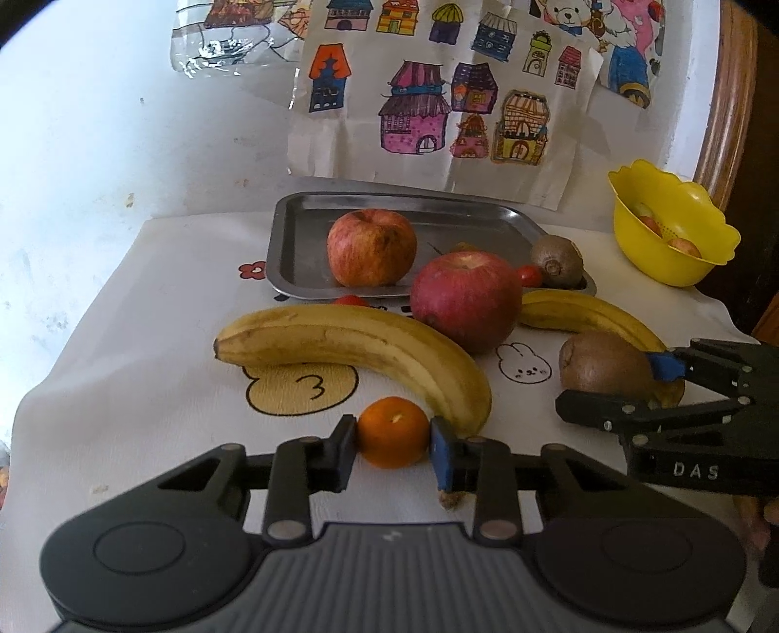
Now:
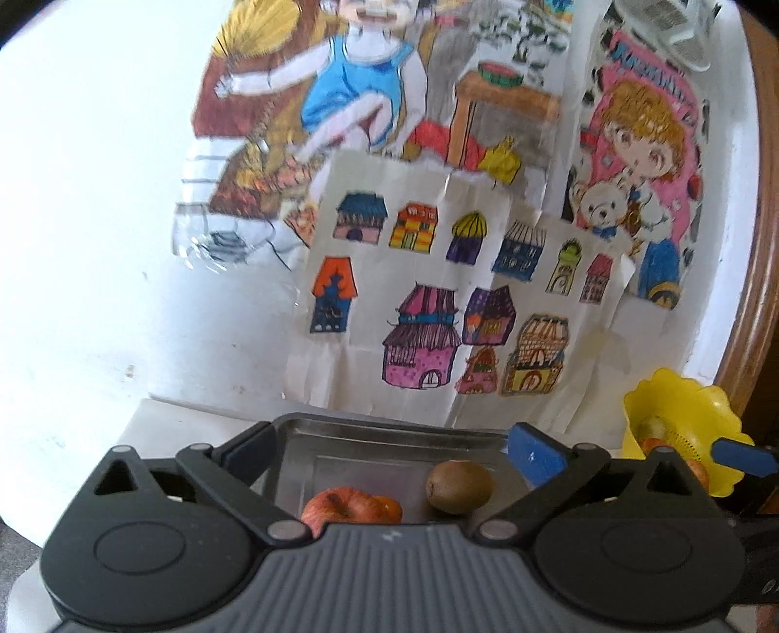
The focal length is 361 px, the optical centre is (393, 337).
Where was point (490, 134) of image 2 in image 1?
out of view
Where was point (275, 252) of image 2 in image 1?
[271, 48]
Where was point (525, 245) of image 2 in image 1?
[499, 31]
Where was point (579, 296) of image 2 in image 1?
[553, 79]
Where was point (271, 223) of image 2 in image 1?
[266, 25]
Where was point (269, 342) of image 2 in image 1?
[270, 128]
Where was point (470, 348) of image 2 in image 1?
[460, 115]
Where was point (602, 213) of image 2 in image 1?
[567, 15]
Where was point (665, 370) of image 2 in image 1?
[644, 162]
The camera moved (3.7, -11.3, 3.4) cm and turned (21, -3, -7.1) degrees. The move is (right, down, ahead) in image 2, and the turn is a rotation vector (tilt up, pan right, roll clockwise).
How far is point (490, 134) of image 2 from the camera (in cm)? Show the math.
Match in image 1: out of view, so can't triangulate
Depth ≈ 31.5 cm
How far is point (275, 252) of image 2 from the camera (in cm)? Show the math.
Match in image 1: (271, 48)
Lens distortion: too large to triangulate
Depth ≈ 33.3 cm
